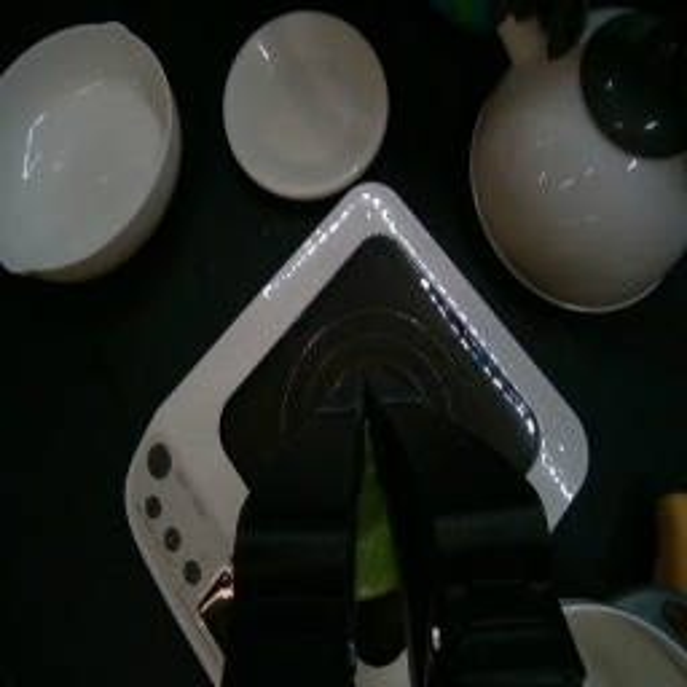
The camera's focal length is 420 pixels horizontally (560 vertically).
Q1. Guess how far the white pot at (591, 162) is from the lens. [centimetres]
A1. 18.6 centimetres

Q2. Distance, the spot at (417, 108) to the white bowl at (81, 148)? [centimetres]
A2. 20.0 centimetres

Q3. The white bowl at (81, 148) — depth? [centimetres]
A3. 24.5 centimetres

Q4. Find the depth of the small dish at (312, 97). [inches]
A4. 9.9 inches

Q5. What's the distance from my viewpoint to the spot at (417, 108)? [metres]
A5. 0.256 metres

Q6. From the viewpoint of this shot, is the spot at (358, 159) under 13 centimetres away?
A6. nope

